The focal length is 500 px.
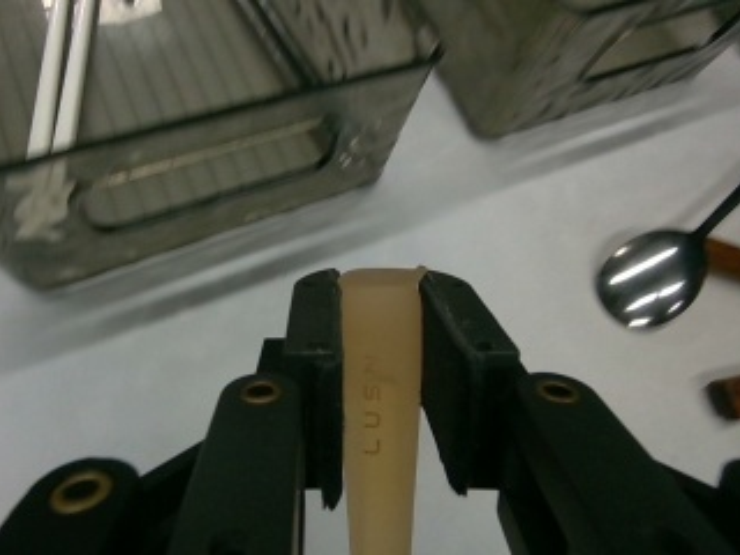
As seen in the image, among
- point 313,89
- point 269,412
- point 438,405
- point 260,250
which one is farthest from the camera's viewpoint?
point 260,250

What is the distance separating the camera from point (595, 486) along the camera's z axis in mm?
54

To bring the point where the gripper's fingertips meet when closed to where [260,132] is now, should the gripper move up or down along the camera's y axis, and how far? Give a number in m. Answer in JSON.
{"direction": "up", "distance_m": 0.050}

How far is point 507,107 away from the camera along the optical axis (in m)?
0.220

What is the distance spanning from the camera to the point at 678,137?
268 millimetres

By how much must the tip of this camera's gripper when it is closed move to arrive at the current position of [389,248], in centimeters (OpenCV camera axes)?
(0.6, -2.0, 9.9)

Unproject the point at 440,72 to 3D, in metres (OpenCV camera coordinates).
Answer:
(0.034, -0.099, 0.246)

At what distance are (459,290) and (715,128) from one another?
0.260 meters

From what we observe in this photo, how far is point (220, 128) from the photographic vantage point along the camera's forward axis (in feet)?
0.438

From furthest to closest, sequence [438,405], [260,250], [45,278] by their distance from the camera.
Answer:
[260,250] > [45,278] > [438,405]

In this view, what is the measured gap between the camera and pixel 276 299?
0.637ft

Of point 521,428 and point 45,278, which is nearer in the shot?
point 521,428

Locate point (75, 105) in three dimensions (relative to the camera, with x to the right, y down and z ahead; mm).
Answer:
(-121, -71, 198)

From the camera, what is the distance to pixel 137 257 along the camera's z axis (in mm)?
183

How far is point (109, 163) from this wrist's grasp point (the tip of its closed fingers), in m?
0.080

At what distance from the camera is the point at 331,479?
0.263 ft

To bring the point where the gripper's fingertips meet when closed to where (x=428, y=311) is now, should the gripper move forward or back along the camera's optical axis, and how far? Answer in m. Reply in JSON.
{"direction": "back", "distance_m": 0.024}

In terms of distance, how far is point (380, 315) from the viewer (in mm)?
90

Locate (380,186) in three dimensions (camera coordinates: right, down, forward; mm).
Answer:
(4, -40, 222)

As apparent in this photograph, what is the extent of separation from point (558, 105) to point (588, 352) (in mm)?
114

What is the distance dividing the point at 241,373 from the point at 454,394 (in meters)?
0.120

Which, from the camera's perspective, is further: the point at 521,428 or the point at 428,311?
the point at 428,311

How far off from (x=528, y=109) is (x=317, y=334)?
18.6 cm

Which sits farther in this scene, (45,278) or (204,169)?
(204,169)

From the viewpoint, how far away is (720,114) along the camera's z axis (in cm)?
28.0

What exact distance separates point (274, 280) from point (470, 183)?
0.101 meters

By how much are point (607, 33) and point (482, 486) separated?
181 millimetres
